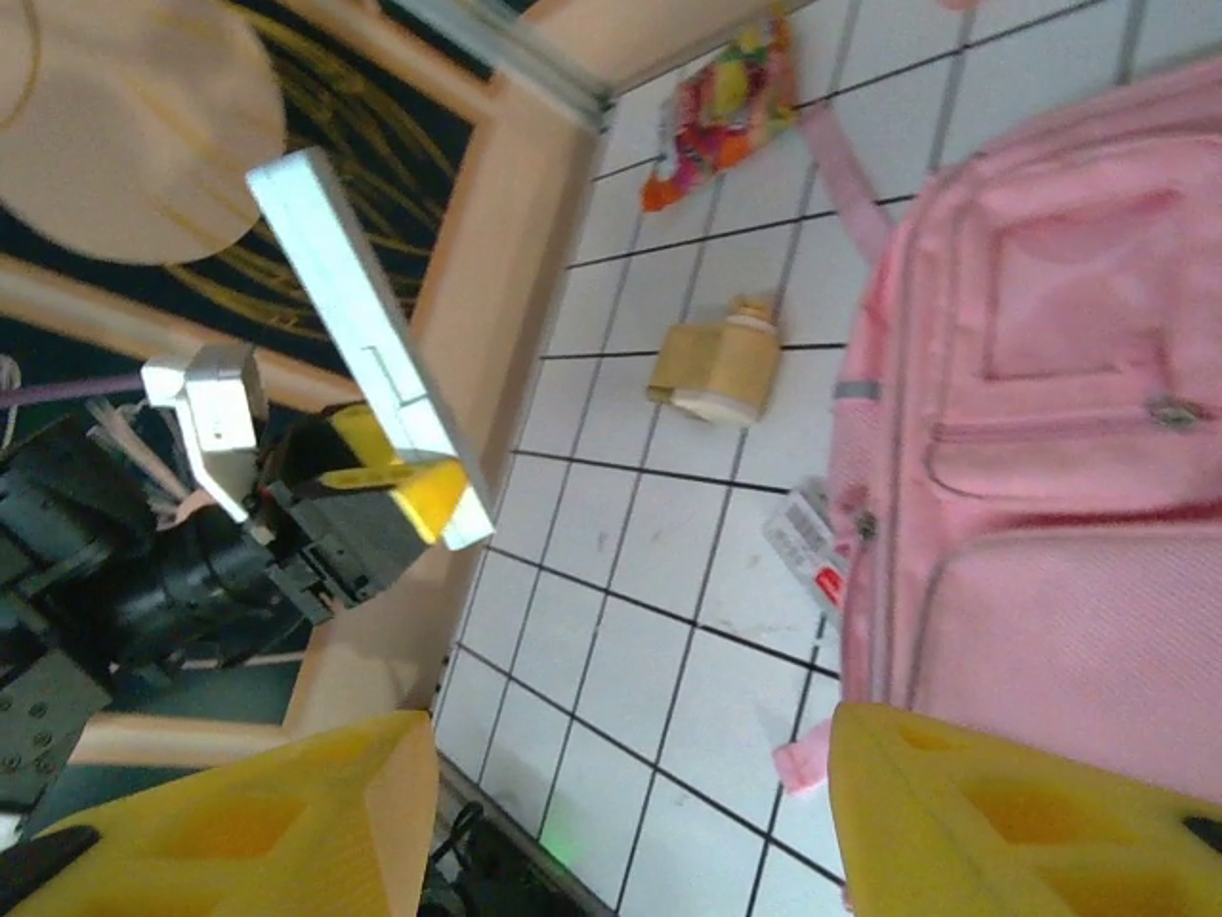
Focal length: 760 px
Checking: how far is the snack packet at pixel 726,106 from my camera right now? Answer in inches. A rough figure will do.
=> Its depth is about 24 in.
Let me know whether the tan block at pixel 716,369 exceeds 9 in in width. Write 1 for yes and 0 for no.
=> 0
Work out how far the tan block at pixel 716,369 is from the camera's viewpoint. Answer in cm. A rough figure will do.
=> The tan block at pixel 716,369 sits about 50 cm away.
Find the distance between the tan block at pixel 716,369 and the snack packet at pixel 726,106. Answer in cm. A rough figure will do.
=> Close to 25 cm.
